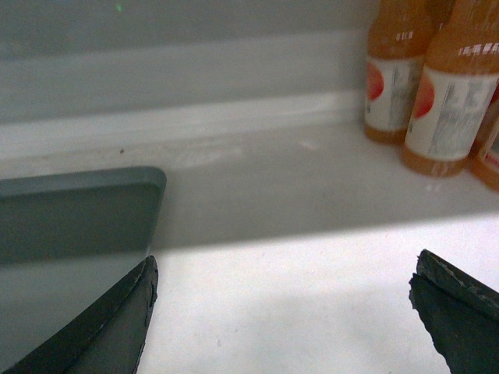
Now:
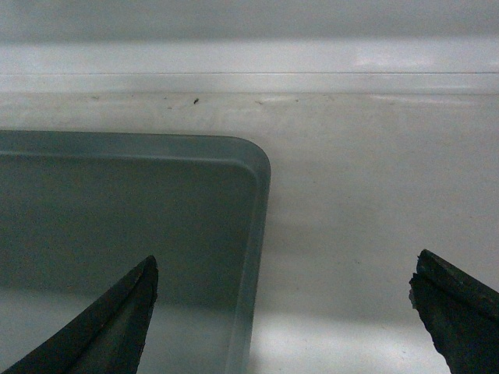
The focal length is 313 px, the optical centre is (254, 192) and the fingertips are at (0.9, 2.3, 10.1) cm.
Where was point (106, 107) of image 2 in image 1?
[54, 163]
